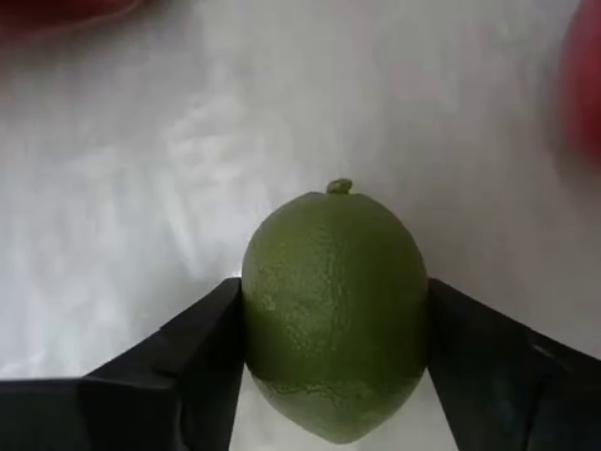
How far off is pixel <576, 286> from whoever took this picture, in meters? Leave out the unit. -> 0.121
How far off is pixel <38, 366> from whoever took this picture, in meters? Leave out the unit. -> 0.133
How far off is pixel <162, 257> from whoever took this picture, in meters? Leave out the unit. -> 0.132
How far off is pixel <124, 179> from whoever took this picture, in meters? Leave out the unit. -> 0.135
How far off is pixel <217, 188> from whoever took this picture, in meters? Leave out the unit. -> 0.132
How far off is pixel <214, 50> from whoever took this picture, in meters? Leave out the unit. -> 0.136
